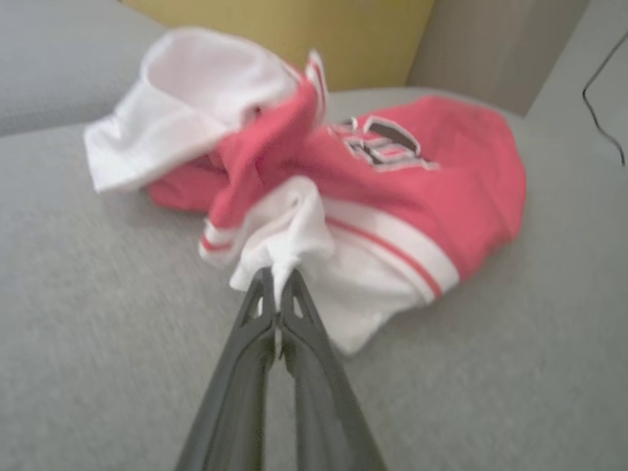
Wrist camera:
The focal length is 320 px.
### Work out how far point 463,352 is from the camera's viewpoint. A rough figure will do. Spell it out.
Sixteen centimetres

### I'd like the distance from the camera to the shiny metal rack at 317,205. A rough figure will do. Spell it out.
Not in view

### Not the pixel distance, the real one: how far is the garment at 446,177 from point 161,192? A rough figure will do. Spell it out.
Sixteen centimetres

